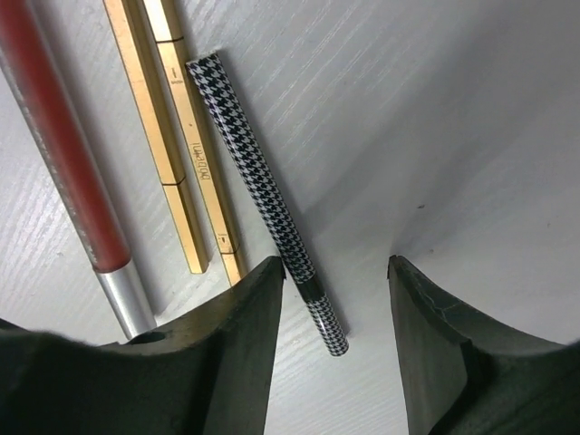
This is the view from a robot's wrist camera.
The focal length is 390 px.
<question>Nudging the red tube sideways with fingers on its right side in the camera's view: away from the gripper or toward the gripper?</question>
<answer>away from the gripper</answer>
<question>Suppose the gripper grabbed at its current spot and missed the red tube; from the camera's view, was the miss to the left or right of the red tube?</question>
<answer>right</answer>
